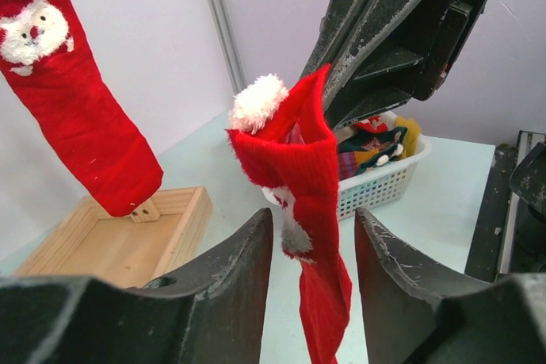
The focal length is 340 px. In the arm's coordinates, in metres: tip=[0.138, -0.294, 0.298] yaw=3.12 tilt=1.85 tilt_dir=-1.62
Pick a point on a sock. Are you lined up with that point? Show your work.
Sock: pixel (32, 32)
Spot straight below the gripper: (313, 215)
Error right in the picture ~ -0.204 m
Error up in the picture ~ 0.155 m
Picture right, in the arm's axes = (cos(yaw), sin(yaw)) = (cos(3.12), sin(3.12)) = (-1.000, 0.022)
Picture up, in the arm's axes = (-sin(yaw), cos(yaw)) = (-0.022, -1.000)
Move = error right * picture right + error up * picture up = -0.204 * (-1.000, 0.022) + 0.155 * (-0.022, -1.000) = (0.201, -0.159) m
Goal = tip + move = (0.138, -0.294) + (0.201, -0.159) = (0.339, -0.453) m
Length of the move = sqrt(0.201**2 + (-0.159)**2) = 0.256 m
Lined up (within 0.02 m)? 0.256 >= 0.02, so no
